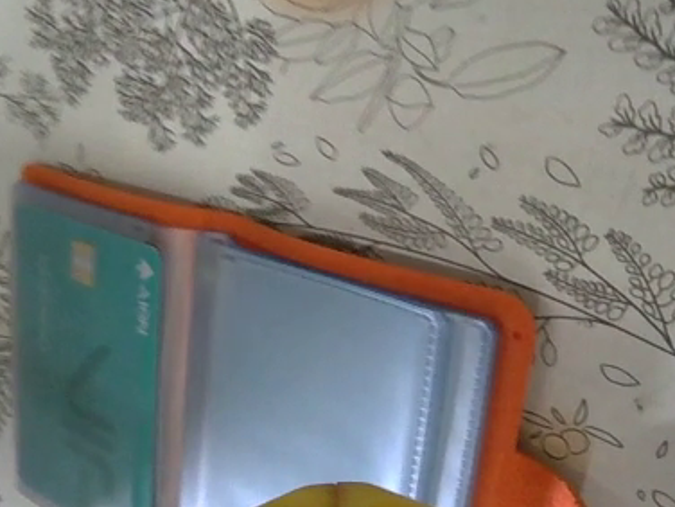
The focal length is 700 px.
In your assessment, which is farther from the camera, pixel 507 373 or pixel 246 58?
pixel 246 58

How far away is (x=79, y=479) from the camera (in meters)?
0.190

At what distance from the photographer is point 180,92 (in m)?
0.162

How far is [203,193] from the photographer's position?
0.164 metres

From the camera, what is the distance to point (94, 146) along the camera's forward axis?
18.0cm

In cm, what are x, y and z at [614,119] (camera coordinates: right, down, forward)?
(4.6, -2.2, 11.6)

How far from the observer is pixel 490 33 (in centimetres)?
12.4

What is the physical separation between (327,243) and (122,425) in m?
0.074

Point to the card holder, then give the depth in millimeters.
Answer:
[288, 396], 149 millimeters

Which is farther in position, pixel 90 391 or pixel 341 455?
pixel 90 391

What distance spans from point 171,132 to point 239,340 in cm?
5.2

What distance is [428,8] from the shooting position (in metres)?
0.129

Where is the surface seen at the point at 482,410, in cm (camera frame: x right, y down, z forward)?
(2.6, 2.9, 12.9)

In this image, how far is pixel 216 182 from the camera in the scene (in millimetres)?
162

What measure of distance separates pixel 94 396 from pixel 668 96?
14.8 centimetres

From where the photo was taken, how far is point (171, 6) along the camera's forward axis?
0.159 m

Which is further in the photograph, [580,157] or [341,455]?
[341,455]

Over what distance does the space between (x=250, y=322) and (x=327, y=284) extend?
23mm
